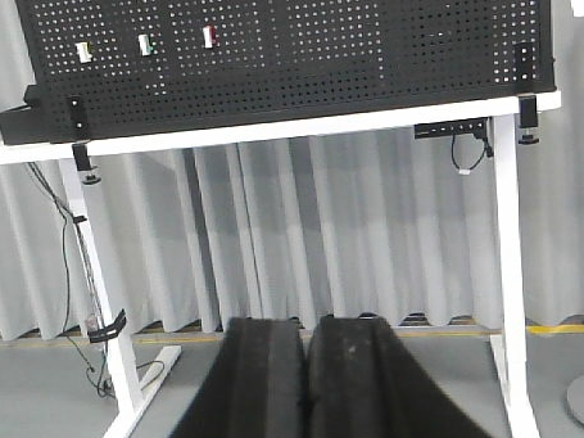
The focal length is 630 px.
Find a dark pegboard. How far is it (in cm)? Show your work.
Pixel: (425, 16)
Edge pixels: (23, 24), (548, 6)
Apparent size = sqrt((548 - 23)^2 + (24 - 6)^2) = 525 px
True size: about 97.2 cm
Distance from the camera = focal length * true size / apparent size = 630 * 97.2 / 525 = 116.6 cm
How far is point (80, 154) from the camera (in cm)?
127.7
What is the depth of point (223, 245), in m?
2.07
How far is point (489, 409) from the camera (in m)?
1.66
